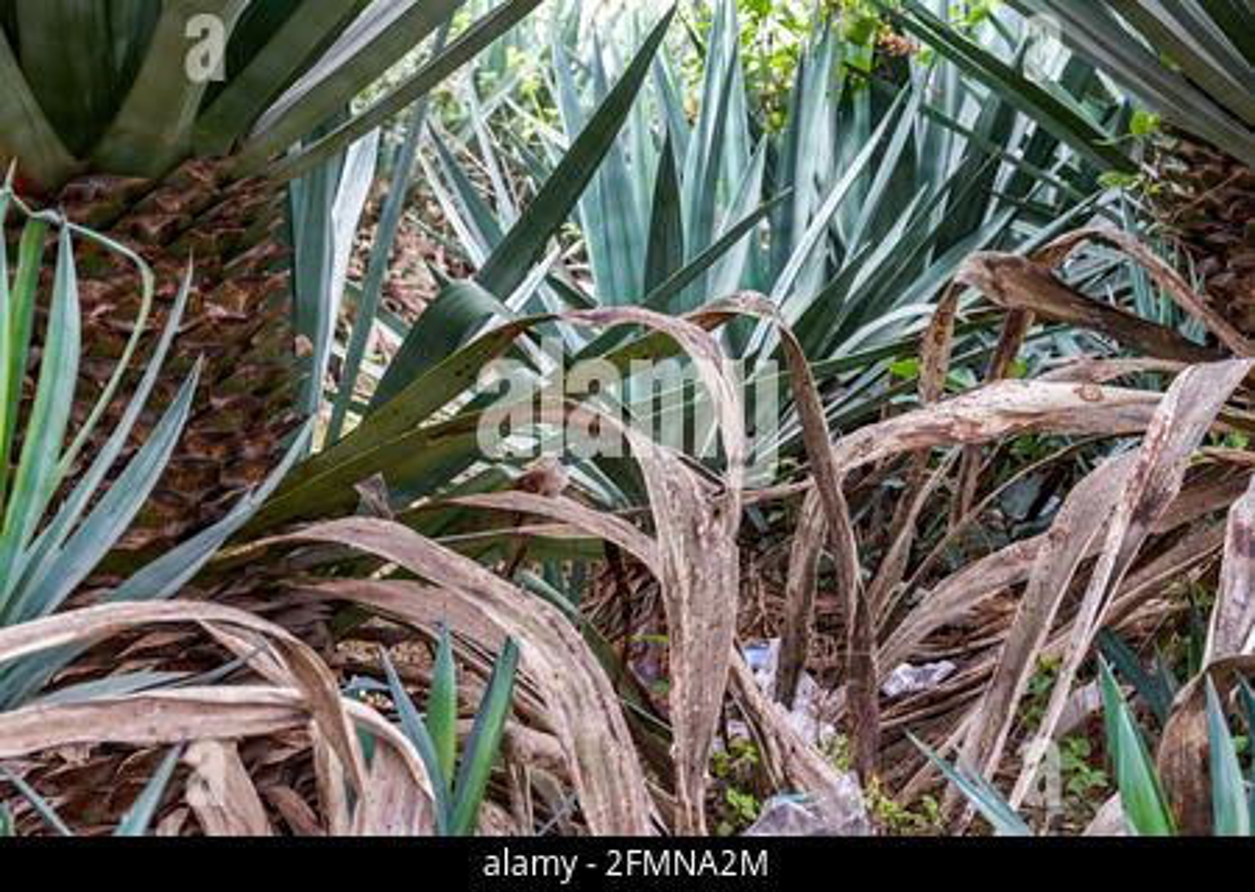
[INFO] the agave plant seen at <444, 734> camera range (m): 4.64
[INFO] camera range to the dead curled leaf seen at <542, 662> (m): 5.01
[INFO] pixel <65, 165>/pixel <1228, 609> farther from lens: pixel <65, 165>
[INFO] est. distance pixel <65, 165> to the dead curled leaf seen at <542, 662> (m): 1.55
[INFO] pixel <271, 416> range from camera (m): 6.20
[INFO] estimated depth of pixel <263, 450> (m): 6.10
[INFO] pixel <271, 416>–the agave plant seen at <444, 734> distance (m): 1.70
